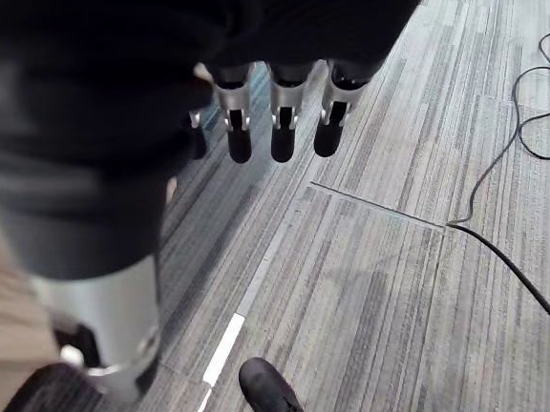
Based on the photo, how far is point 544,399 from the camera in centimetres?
45.9

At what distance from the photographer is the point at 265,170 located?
0.70 metres

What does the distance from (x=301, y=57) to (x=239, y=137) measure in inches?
4.48

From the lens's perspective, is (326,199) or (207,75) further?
(326,199)

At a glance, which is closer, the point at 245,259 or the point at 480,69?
the point at 245,259

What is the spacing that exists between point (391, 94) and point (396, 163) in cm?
22.4

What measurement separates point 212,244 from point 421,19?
94.0cm

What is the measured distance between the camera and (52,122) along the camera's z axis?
5.0cm

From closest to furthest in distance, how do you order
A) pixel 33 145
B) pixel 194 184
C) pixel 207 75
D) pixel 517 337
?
1. pixel 33 145
2. pixel 207 75
3. pixel 517 337
4. pixel 194 184

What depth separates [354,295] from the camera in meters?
0.56

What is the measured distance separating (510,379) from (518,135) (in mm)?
540

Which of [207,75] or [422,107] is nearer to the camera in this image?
[207,75]

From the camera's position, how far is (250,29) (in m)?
0.06

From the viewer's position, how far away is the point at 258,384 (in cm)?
46.2

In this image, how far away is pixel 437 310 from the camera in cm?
53.7

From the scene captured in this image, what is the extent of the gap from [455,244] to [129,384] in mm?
649

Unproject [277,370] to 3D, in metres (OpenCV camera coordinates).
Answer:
(0.004, 0.286, 0.506)

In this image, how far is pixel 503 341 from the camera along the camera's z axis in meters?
0.51

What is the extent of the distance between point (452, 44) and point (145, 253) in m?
1.09

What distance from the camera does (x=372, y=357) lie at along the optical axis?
0.51 meters

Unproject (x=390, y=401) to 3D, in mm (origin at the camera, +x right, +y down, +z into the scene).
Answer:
(189, 323, 476)

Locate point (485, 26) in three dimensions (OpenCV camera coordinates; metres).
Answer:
(0.634, -0.542, 0.917)

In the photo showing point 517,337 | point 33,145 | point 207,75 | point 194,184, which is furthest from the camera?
point 194,184
